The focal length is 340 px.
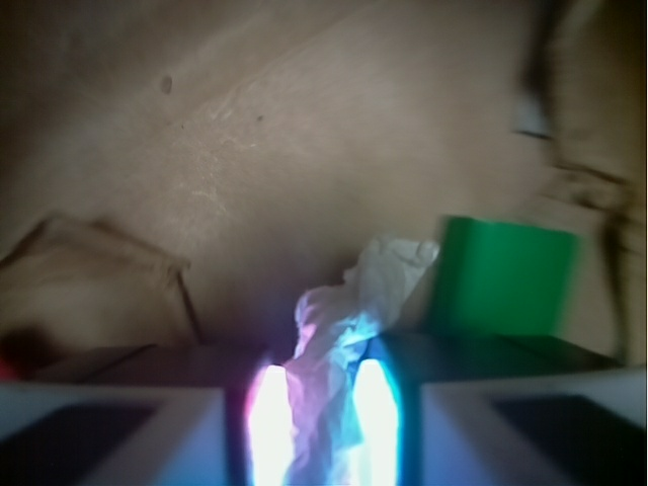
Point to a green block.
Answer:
(506, 276)

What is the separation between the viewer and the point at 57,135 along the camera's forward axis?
0.091m

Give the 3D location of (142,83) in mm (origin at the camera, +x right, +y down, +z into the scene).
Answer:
(-47, -47, 92)

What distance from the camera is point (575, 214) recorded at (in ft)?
0.343

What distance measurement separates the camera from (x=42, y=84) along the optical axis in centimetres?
8.9

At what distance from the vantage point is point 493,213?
0.101 metres

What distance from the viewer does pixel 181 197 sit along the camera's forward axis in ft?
0.312

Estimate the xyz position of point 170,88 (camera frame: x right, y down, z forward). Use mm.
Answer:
(-39, -45, 92)

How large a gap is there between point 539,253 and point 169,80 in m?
0.116

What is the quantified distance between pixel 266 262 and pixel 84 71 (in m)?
0.076

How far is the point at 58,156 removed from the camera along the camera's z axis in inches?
3.60

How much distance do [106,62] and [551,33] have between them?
13.8 cm

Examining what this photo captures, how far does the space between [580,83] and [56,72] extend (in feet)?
0.537

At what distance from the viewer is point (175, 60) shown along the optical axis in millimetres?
92

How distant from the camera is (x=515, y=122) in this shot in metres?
0.100

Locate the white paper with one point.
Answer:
[344, 324]
